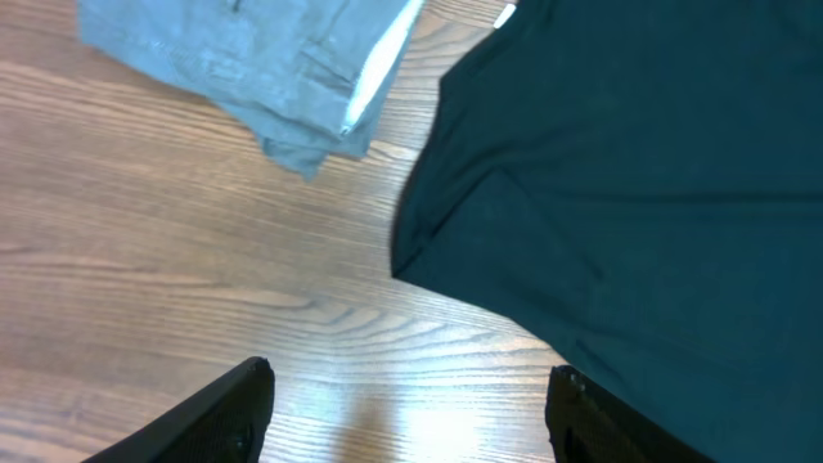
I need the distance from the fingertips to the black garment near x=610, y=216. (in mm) approx. 377 mm
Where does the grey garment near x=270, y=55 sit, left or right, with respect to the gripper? left
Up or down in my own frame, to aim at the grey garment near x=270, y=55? up
